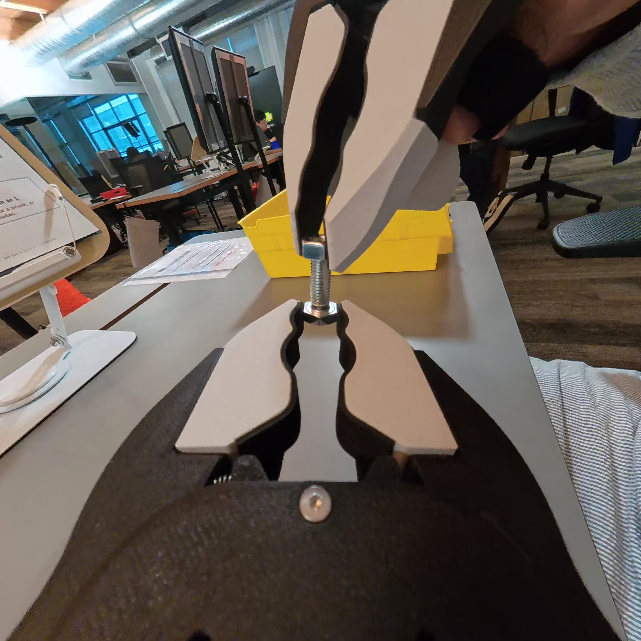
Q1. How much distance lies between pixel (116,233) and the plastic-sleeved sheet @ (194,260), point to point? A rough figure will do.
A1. about 527cm

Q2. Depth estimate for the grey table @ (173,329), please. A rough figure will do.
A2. about 40cm

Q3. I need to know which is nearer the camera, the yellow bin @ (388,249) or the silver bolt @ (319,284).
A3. the silver bolt

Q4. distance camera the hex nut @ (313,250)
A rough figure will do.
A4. about 11cm

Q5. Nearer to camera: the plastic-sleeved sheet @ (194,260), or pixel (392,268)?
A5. pixel (392,268)

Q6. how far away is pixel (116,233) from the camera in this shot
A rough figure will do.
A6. about 461cm

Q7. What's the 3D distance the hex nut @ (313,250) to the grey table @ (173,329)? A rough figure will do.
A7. about 36cm

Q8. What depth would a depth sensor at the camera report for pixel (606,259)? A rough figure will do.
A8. about 144cm

